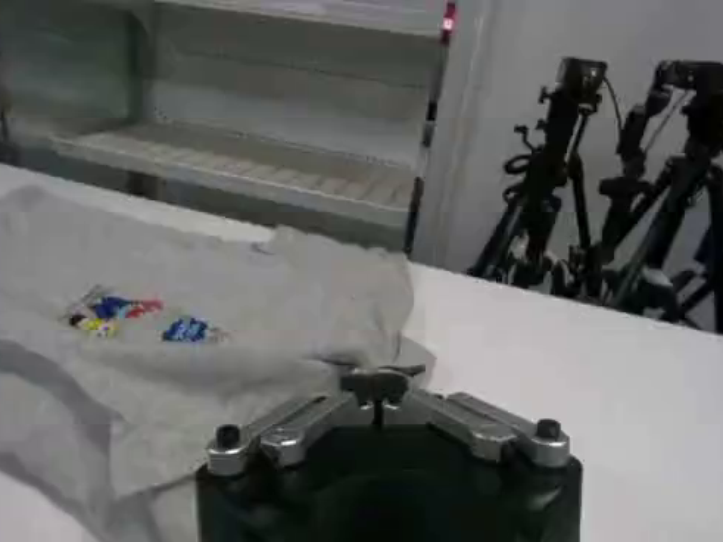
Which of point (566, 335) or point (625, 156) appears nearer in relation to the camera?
point (566, 335)

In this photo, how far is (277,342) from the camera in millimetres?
426

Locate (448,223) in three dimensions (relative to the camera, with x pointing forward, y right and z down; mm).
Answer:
(1437, 255, -140)

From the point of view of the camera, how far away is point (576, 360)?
461 millimetres

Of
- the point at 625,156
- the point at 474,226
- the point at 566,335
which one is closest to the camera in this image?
the point at 566,335

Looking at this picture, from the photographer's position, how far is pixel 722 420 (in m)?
0.404

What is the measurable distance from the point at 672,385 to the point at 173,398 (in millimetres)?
432

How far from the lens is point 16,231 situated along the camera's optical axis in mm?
560

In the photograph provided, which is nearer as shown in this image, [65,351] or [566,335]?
[65,351]

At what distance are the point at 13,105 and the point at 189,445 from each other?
1.148 m

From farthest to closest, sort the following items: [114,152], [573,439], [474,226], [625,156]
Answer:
[474,226] > [114,152] > [625,156] > [573,439]

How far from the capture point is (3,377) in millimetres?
350

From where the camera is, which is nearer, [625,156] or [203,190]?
[625,156]

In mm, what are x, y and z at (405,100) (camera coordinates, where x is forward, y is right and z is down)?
(1274, 115, -441)

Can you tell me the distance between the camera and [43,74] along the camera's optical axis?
1152 millimetres

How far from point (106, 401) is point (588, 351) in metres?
0.425

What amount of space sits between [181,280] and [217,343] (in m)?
0.125

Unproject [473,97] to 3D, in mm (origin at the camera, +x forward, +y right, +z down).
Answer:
(1346, 307, -474)

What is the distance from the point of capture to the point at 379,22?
2.943ft

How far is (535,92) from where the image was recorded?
132.0 cm

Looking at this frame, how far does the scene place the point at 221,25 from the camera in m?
1.346

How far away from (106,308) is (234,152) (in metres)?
0.923

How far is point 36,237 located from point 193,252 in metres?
0.176
